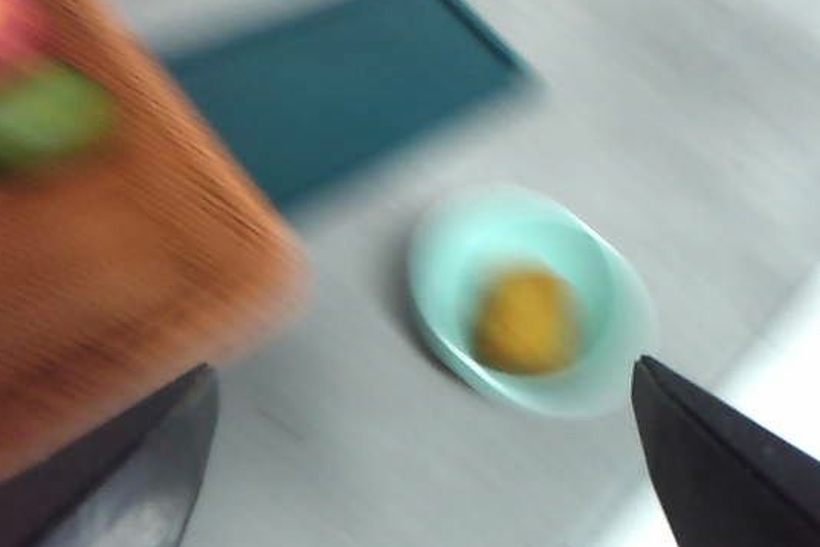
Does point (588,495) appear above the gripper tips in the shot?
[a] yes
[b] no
[b] no
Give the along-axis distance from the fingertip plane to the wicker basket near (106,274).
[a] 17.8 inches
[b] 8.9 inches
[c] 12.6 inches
[b] 8.9 inches
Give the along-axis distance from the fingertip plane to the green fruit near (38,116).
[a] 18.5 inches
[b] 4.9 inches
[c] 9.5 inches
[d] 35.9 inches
[c] 9.5 inches
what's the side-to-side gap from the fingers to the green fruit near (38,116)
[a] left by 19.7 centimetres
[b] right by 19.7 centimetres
[a] left by 19.7 centimetres
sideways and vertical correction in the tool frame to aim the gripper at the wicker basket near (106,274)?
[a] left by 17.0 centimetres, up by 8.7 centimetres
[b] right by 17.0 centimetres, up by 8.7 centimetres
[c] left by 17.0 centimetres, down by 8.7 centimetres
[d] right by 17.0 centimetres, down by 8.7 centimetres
[c] left by 17.0 centimetres, down by 8.7 centimetres
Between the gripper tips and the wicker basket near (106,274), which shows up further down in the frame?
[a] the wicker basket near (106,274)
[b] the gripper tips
[b] the gripper tips
